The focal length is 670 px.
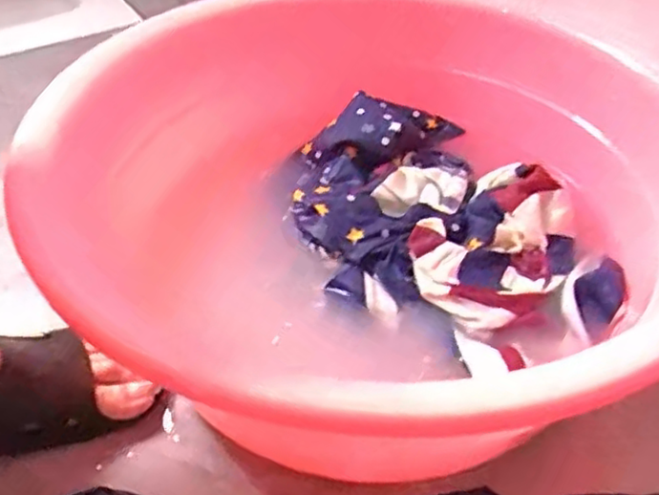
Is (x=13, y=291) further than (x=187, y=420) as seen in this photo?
Yes

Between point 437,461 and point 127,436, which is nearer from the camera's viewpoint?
point 437,461

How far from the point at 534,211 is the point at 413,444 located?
0.228m

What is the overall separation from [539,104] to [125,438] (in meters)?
0.453

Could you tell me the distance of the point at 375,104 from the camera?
0.650 meters

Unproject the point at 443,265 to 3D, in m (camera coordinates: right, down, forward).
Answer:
(0.085, 0.013, 0.504)

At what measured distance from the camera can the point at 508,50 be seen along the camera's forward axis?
0.606 meters

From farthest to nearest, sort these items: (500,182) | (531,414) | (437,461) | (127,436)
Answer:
1. (500,182)
2. (127,436)
3. (437,461)
4. (531,414)

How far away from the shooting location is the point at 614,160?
56.1 centimetres

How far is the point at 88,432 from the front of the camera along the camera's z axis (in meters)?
0.488

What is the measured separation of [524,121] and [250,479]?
0.401 metres

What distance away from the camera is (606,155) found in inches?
22.22

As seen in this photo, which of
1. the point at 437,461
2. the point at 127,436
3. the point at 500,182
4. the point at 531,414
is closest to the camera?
the point at 531,414

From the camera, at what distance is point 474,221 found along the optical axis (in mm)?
552

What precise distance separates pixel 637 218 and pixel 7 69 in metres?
0.796

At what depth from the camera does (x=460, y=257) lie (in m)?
0.510

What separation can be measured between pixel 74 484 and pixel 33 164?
220 mm

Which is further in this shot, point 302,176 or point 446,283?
point 302,176

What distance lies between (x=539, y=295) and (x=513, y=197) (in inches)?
3.63

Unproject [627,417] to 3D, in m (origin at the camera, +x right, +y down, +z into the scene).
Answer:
(0.232, 0.132, 0.525)

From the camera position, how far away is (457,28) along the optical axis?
0.640 m

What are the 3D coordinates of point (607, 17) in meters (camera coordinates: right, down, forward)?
(0.353, -0.291, 0.855)

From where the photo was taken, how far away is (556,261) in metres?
0.554
